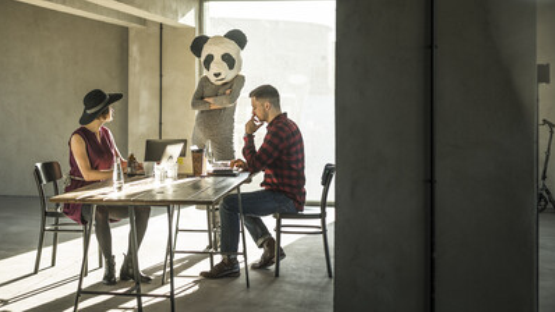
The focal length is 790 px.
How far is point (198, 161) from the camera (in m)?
5.89
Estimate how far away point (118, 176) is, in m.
5.05
